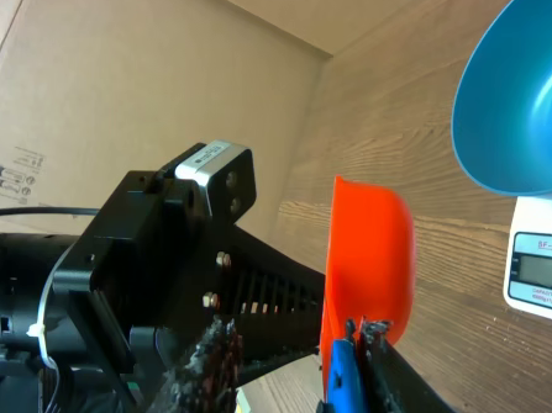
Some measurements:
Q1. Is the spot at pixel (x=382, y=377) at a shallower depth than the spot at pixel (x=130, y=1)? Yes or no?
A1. Yes.

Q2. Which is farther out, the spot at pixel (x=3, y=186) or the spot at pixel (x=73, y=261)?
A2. The spot at pixel (x=3, y=186).

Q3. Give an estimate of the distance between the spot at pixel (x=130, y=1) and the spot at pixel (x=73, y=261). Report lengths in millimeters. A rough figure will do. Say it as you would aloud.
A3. Eight hundred fifty-seven millimetres.

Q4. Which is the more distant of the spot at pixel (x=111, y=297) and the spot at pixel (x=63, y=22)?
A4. The spot at pixel (x=63, y=22).

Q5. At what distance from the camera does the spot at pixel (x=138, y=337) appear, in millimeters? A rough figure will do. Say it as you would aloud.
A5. One hundred forty millimetres.

